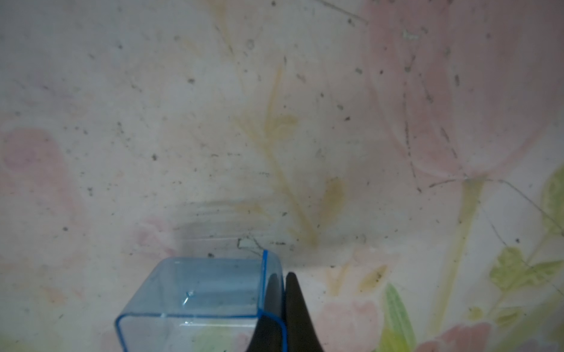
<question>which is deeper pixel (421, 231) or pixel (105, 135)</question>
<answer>Pixel (421, 231) is deeper.</answer>
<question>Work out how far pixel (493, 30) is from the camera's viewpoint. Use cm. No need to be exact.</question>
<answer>Looks like 8 centimeters.</answer>
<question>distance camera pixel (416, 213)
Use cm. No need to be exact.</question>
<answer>It's about 11 centimeters away.</answer>
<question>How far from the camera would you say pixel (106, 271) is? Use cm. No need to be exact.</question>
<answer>Maybe 10 centimeters.</answer>
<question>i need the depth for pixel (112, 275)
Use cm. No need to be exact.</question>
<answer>10 centimeters or so.</answer>
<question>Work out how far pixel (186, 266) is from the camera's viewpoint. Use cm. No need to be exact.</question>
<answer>10 centimeters, roughly.</answer>
